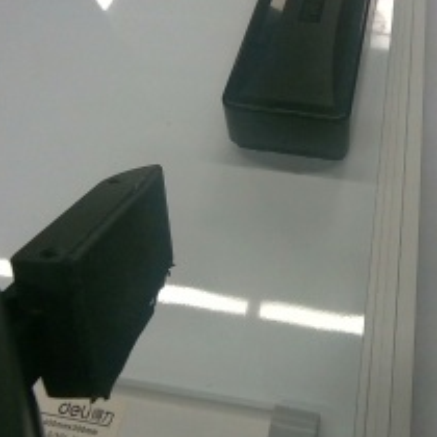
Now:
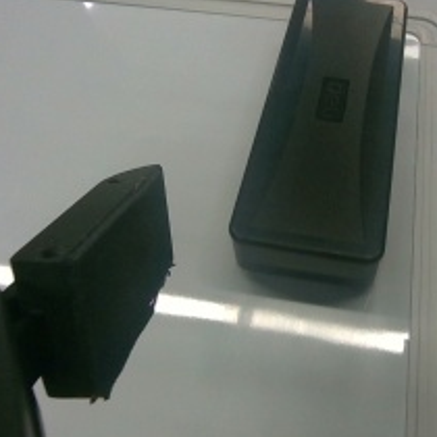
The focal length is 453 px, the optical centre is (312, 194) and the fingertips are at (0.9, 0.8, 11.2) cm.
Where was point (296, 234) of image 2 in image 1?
[278, 99]
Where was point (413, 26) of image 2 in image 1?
out of view
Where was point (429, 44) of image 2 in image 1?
out of view
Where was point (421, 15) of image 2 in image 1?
out of view
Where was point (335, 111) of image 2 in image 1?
[314, 14]
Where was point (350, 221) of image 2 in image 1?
[323, 89]
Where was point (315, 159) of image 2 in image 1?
[295, 48]
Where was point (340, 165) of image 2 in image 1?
[316, 53]
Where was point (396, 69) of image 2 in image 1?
out of view
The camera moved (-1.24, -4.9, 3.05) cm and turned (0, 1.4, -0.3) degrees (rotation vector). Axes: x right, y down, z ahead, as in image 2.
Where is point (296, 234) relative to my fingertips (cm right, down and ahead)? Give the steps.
Match in image 1: (278, 99)
Lens distortion: small
With the camera's turn undone = (278, 99) rotated by (0, -1.4, 0.3) degrees = (267, 99)
Parallax in y = 99 − 234 = -135 px
Pixels from centre = 99 − 194 = -95 px
Depth = (focal length × move down − pixels from centre × move ahead) ÷ parallax = (453 × (-4.9) − (-95) × 3.05) ÷ (-135) = (-2219.7 − (-289.75)) ÷ (-135) = -1929.95 ÷ (-135) = 14.3 cm
Right of the camera = (x − centre x) × depth ÷ focal length = (296 − 312) × 14.3 ÷ 453 = -0.5 cm
Down from the camera = (y − centre y) × depth ÷ focal length = (234 − 194) × 14.3 ÷ 453 = 1.3 cm
From the fingertips = (right, down, depth) − fingertips = (-0.5, 1.3, 14.3) − (0.9, 0.8, 11.2) = (-1.4, 0.5, 3.1) cm
Would closing now pinch that exact spot? no
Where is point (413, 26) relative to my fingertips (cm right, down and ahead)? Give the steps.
Match in image 1: out of view, so can't triangulate
Depth by eye ≈ 23.3 cm
Right of the camera = (x − centre x) × depth ÷ focal length = (413 − 312) × 23.3 ÷ 453 = 5.2 cm
Down from the camera = (y − centre y) × depth ÷ focal length = (26 − 194) × 23.3 ÷ 453 = -8.6 cm
From the fingertips = (right, down, depth) − fingertips = (5.2, -8.6, 23.3) − (0.9, 0.8, 11.2) = (4.3, -9.4, 12.1) cm
Would closing now pinch that exact spot? no
